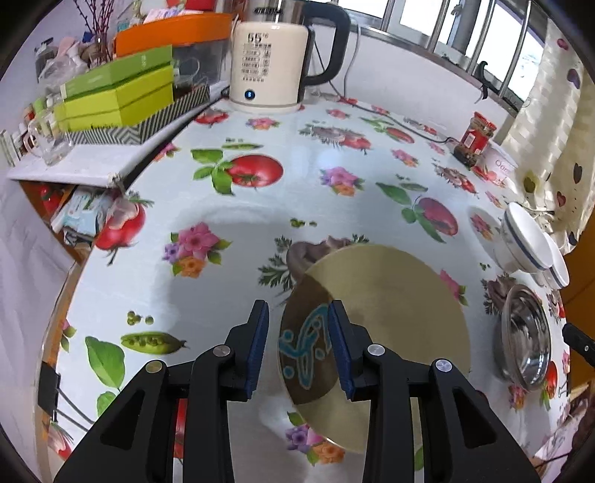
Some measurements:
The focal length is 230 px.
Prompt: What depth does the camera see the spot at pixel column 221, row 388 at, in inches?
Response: 2.5 in

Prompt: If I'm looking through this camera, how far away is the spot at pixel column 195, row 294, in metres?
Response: 0.161 m

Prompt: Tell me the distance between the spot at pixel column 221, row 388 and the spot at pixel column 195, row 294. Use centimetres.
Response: 11.0 cm

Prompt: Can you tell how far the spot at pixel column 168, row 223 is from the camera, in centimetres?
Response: 19.3 cm

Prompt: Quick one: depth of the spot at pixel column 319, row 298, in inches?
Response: 5.6 in

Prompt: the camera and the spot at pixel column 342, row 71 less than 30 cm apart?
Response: no

